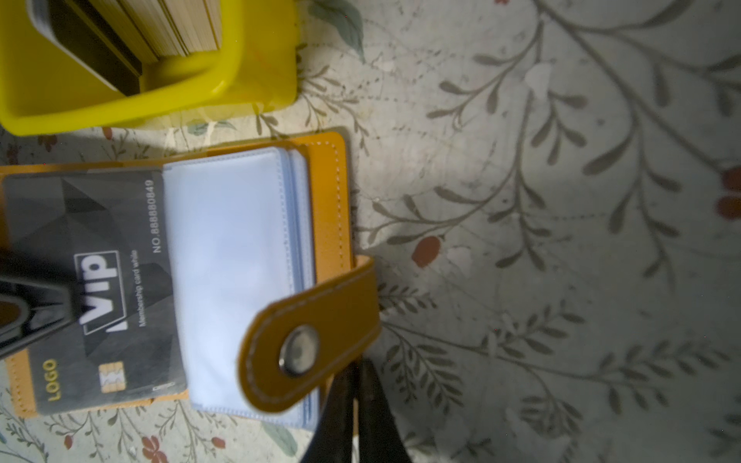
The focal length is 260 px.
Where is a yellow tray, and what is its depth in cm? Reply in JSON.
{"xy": [220, 74], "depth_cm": 5.7}
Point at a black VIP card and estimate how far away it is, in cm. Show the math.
Location: (86, 220)
Opposite edges: (80, 172), (107, 404)
Size in pixels = √((107 − 80)² + (404 − 172)²) = 234 px
Physical size ≈ 8.7 cm
Distance = focal length × physical size / size in pixels = 260 × 8.7 / 234 = 9.7 cm
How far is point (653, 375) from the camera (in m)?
0.07
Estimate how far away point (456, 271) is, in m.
0.08
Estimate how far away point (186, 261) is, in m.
0.10
